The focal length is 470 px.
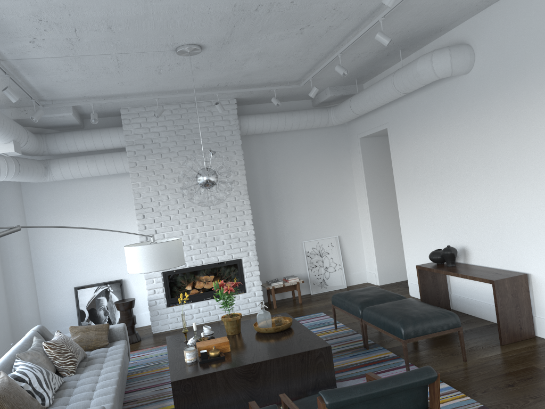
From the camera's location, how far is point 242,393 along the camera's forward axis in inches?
146

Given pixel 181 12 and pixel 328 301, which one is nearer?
pixel 181 12

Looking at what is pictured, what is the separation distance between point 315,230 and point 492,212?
340 centimetres

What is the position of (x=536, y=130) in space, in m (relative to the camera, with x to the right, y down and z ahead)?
(2.37, -0.66, 4.25)

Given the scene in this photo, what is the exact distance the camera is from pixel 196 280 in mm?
6852

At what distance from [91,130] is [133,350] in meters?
3.10

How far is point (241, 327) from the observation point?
4845 millimetres

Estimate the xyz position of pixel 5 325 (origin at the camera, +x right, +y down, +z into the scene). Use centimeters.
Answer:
(-356, 160, 628)

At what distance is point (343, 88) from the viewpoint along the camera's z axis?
7.24m

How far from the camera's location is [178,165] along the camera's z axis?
6812 millimetres

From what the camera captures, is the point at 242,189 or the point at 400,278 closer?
the point at 242,189

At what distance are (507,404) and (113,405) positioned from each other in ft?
9.10

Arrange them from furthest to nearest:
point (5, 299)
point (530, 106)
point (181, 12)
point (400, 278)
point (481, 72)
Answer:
point (400, 278) > point (5, 299) > point (481, 72) > point (530, 106) > point (181, 12)

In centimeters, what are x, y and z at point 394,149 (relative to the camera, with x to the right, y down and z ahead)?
(173, -78, 668)

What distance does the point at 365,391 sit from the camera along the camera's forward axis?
2.31 m

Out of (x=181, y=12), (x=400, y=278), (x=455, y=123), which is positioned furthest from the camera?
(x=400, y=278)

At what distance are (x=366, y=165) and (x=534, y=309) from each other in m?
3.73

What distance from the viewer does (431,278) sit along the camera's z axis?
5.76 m

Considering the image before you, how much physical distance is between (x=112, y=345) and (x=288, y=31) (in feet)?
11.8

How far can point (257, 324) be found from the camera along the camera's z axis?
470 centimetres

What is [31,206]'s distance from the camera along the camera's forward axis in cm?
686

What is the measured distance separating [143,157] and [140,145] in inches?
7.1

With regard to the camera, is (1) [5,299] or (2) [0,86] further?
(1) [5,299]
